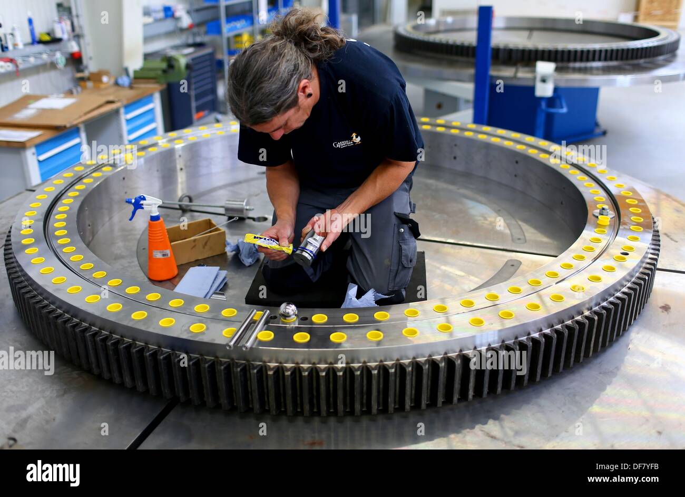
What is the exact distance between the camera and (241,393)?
4.33 ft

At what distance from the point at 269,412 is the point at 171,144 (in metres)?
1.68

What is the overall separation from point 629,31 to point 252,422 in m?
5.02

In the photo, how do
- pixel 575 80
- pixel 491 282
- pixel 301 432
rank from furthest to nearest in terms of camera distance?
1. pixel 575 80
2. pixel 491 282
3. pixel 301 432

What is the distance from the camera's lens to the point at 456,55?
13.8ft

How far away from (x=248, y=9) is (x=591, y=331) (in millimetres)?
6332

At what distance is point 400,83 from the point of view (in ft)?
5.54

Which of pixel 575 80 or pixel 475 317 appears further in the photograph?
pixel 575 80

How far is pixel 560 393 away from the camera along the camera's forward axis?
1.40 metres

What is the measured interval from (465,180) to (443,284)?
930mm

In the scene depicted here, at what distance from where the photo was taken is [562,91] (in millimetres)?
4227

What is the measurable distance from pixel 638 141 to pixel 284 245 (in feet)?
12.2

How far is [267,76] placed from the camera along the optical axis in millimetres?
1435

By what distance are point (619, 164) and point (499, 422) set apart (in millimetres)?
3255

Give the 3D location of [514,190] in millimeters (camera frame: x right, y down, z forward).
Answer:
(762, -258, 2648)

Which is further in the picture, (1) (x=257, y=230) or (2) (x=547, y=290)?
(1) (x=257, y=230)

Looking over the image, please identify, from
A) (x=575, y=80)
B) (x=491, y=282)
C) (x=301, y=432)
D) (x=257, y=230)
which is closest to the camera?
(x=301, y=432)

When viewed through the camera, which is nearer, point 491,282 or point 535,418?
point 535,418

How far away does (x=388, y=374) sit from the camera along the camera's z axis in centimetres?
129

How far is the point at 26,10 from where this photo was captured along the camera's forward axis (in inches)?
157

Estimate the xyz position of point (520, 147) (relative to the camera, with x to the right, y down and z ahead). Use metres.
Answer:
(0.76, -0.43, 2.56)

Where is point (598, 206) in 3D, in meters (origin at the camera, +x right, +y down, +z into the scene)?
(0.84, -0.14, 1.96)

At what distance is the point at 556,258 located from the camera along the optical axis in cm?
166
